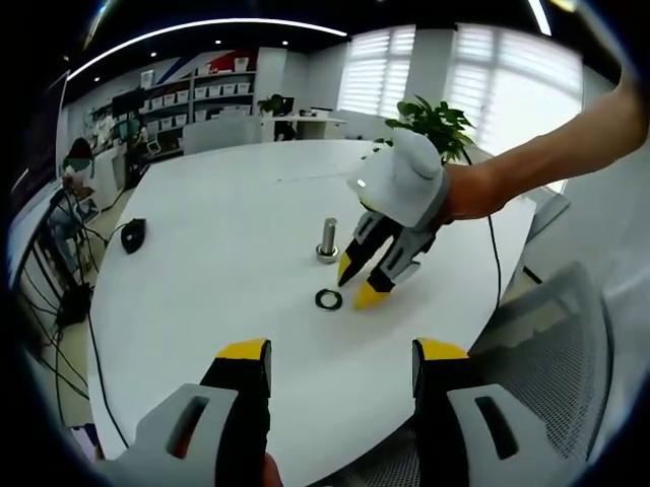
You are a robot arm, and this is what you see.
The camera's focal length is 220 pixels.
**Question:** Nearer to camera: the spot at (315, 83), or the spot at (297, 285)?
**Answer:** spot at (297, 285)

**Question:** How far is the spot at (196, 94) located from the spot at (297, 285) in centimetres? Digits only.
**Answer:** 463.6

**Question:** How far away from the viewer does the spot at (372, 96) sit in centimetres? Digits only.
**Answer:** 301.3

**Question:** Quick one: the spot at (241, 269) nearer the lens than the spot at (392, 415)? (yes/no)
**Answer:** No.

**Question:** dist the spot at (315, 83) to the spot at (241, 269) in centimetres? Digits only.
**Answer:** 510.6

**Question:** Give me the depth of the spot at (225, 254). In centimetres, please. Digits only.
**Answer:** 31.6

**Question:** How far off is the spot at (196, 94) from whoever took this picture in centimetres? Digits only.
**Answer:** 265.5

